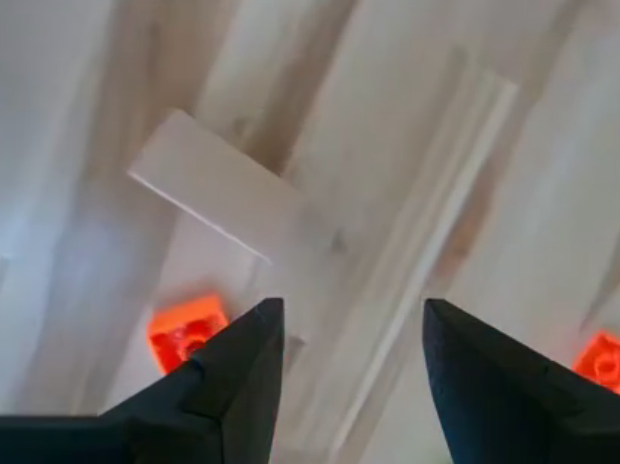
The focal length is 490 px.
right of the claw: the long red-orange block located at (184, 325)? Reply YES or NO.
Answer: NO.
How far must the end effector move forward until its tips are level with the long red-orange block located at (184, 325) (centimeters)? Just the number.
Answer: 8.0
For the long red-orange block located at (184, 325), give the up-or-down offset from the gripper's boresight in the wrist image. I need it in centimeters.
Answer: down 4.7
